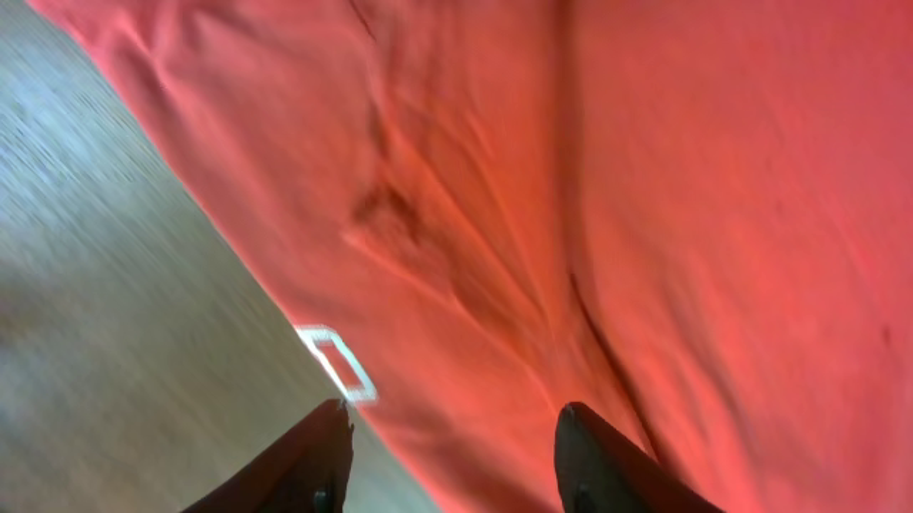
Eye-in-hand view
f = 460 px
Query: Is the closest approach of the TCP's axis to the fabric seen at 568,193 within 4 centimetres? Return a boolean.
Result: false
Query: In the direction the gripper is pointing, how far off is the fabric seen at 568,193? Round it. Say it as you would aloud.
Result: twelve centimetres
